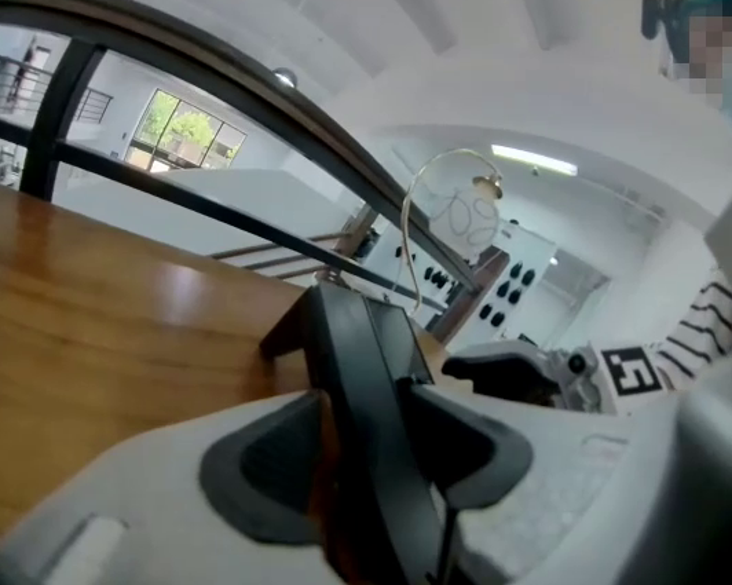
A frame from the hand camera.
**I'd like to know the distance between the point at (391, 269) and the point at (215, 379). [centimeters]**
406 cm

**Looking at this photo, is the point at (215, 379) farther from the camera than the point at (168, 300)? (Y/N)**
N

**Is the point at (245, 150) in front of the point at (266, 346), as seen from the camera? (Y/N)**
N

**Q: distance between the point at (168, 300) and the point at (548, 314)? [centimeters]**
My estimate is 566 cm.

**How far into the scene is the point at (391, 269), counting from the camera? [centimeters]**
It's about 411 cm away.

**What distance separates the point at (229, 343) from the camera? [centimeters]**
17 cm or so.

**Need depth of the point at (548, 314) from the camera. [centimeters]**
384 cm.

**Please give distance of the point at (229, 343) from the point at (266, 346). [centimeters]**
About 3 cm apart.

